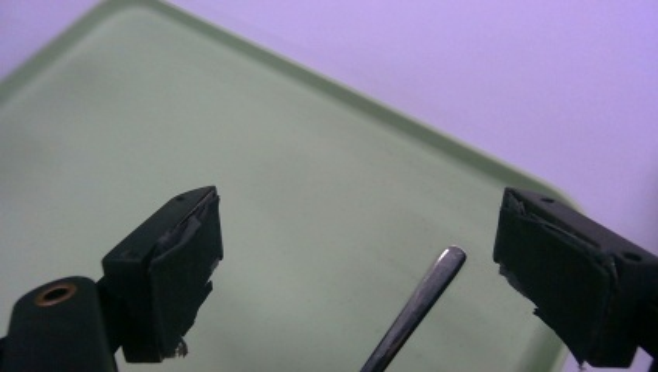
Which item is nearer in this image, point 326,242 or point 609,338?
point 609,338

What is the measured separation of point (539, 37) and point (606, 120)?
6.6cm

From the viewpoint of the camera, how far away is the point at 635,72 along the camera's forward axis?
189mm

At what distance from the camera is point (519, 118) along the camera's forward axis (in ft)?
0.618

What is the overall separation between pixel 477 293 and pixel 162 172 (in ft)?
0.620

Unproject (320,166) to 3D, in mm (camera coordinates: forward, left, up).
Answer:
(193, 5, 11)

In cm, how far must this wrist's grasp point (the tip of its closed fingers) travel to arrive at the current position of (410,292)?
7.0

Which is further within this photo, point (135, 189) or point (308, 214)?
point (135, 189)

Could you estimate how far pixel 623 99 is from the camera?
18.4cm

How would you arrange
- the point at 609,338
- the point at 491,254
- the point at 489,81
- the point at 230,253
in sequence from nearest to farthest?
1. the point at 609,338
2. the point at 491,254
3. the point at 230,253
4. the point at 489,81

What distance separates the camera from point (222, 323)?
6.57 inches

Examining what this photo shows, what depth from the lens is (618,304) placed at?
6.1 cm

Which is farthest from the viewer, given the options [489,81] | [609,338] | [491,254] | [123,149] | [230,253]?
[123,149]

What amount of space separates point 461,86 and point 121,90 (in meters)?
0.235

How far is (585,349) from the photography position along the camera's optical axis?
66 millimetres

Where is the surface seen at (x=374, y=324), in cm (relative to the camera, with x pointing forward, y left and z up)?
(15.5, -2.1, -6.4)

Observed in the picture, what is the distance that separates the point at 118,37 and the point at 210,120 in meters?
0.129

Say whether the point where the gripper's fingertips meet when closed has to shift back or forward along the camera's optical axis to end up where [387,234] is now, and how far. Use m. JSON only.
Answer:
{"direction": "forward", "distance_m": 0.059}

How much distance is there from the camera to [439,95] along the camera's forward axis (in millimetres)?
203

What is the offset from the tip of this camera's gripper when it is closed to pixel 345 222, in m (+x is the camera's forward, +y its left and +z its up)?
(0.065, 0.000, -0.013)

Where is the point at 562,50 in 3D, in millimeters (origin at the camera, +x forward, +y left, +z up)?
(203, -142, 82)

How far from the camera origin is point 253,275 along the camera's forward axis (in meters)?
0.174

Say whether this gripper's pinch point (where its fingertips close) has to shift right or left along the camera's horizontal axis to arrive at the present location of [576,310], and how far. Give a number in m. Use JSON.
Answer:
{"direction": "right", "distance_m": 0.042}

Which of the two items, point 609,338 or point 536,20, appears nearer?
point 609,338

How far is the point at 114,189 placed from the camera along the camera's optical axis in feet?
0.688

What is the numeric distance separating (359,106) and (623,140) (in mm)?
140

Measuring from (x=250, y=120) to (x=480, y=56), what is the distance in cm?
15.0
